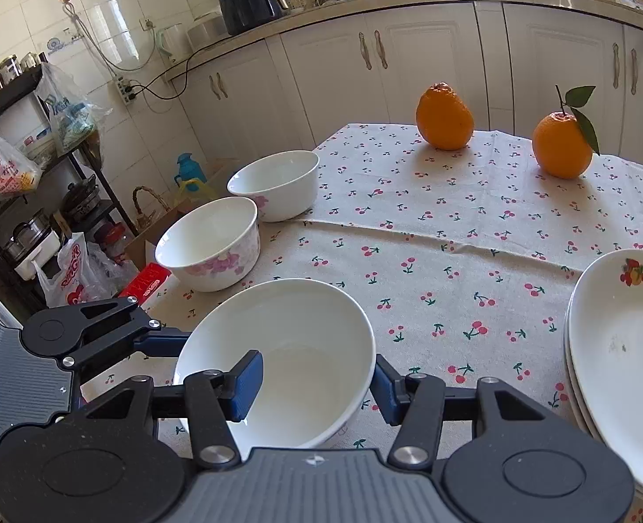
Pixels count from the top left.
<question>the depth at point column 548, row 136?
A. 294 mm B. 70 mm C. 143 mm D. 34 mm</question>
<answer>A</answer>
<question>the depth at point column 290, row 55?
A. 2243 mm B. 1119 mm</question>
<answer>B</answer>
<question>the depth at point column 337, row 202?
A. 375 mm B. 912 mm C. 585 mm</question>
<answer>A</answer>
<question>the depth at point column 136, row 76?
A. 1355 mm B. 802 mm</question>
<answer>A</answer>
